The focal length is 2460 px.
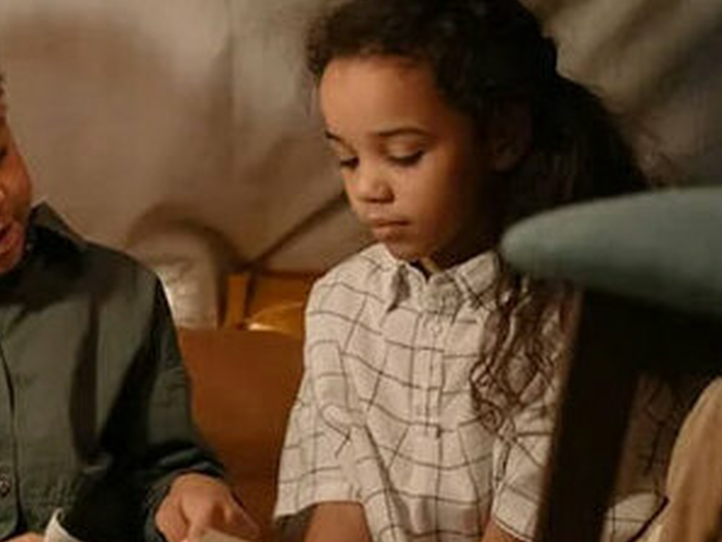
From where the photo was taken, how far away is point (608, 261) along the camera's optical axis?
1216 mm

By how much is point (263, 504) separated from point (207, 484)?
26cm

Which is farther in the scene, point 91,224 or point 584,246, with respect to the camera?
point 91,224

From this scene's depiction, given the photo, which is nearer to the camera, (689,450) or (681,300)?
(681,300)

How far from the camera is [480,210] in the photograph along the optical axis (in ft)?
6.63

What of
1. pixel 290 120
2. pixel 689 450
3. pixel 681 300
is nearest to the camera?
pixel 681 300

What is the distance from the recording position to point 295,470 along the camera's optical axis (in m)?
2.04

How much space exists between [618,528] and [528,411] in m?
0.12

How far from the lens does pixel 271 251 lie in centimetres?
235

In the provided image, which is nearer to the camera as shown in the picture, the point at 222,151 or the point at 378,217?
the point at 378,217

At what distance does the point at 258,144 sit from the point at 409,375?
39 centimetres

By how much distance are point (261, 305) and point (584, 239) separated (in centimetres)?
110

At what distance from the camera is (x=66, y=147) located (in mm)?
2337

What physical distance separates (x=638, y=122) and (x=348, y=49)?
1.15 feet

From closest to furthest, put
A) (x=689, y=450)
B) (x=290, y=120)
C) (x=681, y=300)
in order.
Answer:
(x=681, y=300) < (x=689, y=450) < (x=290, y=120)

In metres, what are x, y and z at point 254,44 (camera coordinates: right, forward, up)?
(-0.10, 2.32, 0.21)

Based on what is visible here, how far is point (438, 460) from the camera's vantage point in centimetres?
198

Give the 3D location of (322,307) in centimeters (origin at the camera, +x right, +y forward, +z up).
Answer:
(-3, 210, -3)

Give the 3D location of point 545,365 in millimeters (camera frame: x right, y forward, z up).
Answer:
(146, 1958, -75)

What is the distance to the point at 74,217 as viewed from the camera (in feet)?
7.69

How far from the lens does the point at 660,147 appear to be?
2247 millimetres

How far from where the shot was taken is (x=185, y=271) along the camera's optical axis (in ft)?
7.61

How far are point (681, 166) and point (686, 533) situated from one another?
0.57 m
